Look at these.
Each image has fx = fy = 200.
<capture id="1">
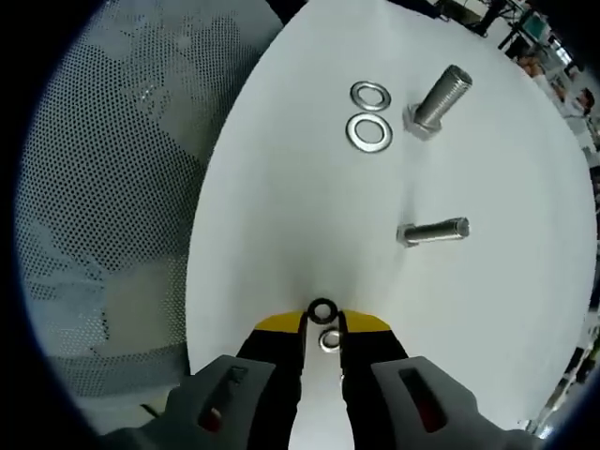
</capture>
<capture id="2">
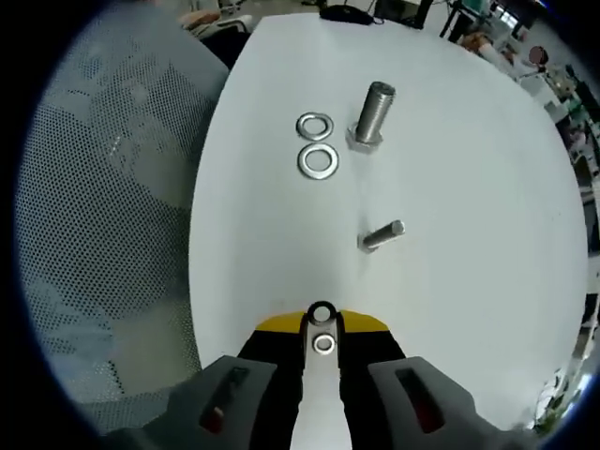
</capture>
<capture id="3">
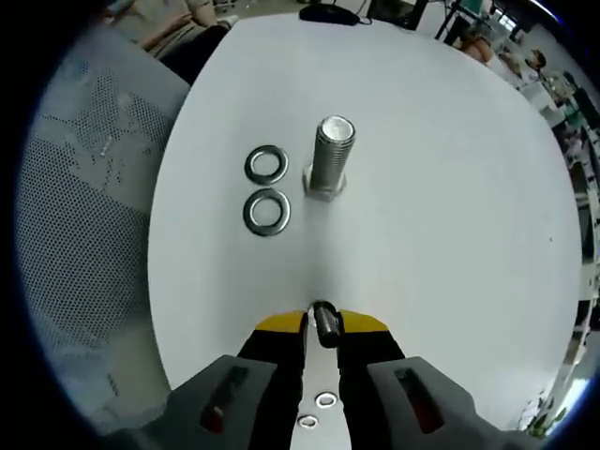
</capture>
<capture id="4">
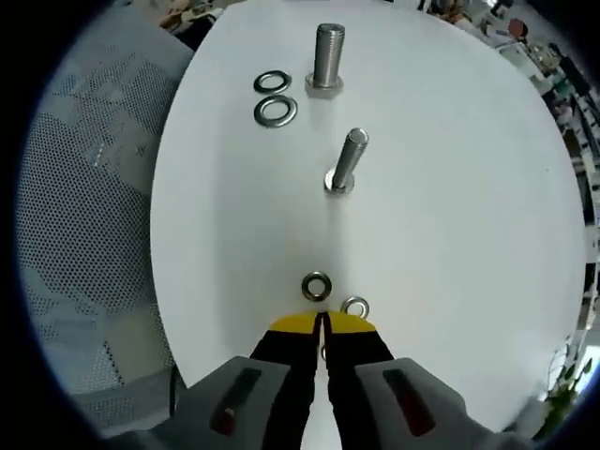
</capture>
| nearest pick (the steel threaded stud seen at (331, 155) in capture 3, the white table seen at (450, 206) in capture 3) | The steel threaded stud. |
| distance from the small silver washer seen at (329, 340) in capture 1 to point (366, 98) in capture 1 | 196 millimetres. |
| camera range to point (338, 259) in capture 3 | 144 millimetres. |
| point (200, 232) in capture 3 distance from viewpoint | 141 millimetres. |
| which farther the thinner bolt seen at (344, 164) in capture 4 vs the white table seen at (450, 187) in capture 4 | The white table. |
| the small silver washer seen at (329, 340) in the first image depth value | 125 millimetres. |
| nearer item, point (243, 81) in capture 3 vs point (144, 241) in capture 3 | Point (144, 241) in capture 3. |
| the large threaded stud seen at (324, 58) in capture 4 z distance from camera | 108 millimetres. |
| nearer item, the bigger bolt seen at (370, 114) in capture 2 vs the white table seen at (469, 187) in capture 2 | The bigger bolt. |
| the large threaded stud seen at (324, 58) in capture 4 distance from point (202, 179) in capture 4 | 132 millimetres. |
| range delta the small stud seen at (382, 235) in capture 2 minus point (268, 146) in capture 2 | -61 millimetres. |
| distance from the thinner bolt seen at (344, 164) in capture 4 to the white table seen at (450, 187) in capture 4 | 116 millimetres. |
